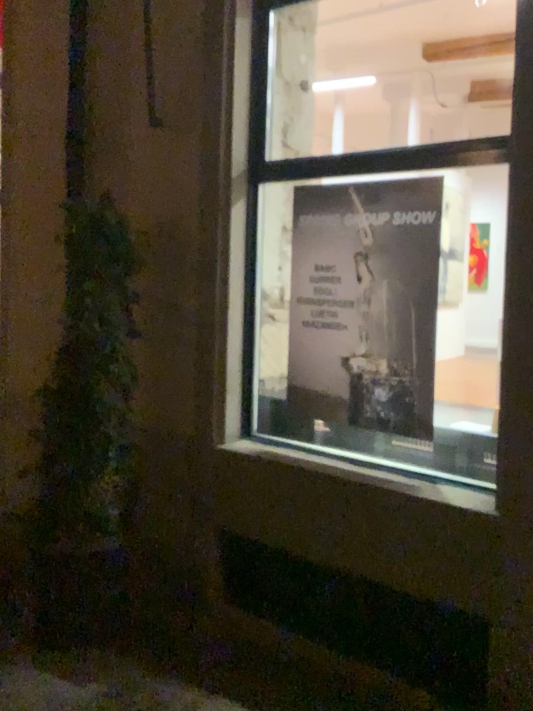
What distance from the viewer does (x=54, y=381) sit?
4045 millimetres

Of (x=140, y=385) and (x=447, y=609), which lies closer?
(x=447, y=609)

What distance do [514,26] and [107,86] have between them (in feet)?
8.22

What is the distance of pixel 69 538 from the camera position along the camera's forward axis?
394cm

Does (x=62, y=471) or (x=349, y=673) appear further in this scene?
(x=62, y=471)

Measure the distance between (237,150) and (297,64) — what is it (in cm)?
80

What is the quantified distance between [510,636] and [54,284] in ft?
10.5

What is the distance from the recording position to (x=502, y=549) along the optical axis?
9.74ft

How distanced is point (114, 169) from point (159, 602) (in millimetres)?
2337

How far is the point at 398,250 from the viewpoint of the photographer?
3.45 m

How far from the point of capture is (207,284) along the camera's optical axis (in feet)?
13.2

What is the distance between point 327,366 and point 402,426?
50 cm

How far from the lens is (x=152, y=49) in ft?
13.8

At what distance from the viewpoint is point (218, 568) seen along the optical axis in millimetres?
4141

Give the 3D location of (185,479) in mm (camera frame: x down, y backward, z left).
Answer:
(635, -4202, 417)

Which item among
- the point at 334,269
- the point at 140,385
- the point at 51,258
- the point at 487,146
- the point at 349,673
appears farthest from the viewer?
the point at 51,258

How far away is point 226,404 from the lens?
406 centimetres

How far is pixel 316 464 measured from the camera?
11.8 ft

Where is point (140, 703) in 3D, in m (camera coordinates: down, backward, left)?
(1.40, -3.36, 0.51)

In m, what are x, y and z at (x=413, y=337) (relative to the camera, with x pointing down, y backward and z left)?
(-0.08, -3.45, -0.63)

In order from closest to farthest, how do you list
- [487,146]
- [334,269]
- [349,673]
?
[487,146] < [349,673] < [334,269]

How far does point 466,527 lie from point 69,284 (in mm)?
2258

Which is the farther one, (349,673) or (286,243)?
(286,243)
